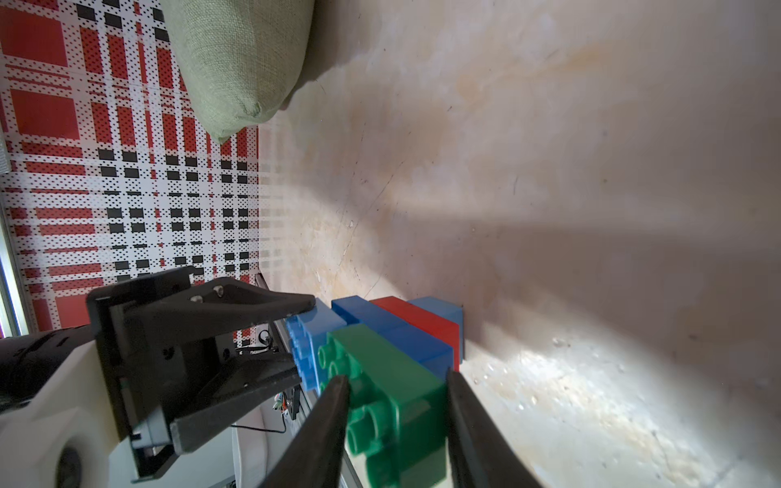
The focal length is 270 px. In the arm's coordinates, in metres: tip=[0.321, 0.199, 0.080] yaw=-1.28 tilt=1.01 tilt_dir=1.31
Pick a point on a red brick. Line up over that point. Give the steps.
Red brick: at (422, 323)
Where the gripper would land: (395, 395)
Error right in the picture ≈ -0.027 m (measured in the arm's xy plane; from this camera angle, the point appears right of the landing spot)
Error up in the picture ≈ 0.011 m
Picture right, in the arm's axes = (cos(yaw), sin(yaw)) = (cos(-1.28), sin(-1.28)) = (0.287, -0.958)
Picture up, in the arm's axes = (-sin(yaw), cos(yaw)) = (0.958, 0.287)
Move = error right × picture right + error up × picture up = -0.027 × (0.287, -0.958) + 0.011 × (0.958, 0.287) = (0.003, 0.029) m
Target = tip + move = (0.321, 0.199) + (0.003, 0.029) = (0.324, 0.228) m
Length of the move = √(0.003² + 0.029²) = 0.029 m
Already lined up (within 0.02 m)? 0.029 ≥ 0.02, so no
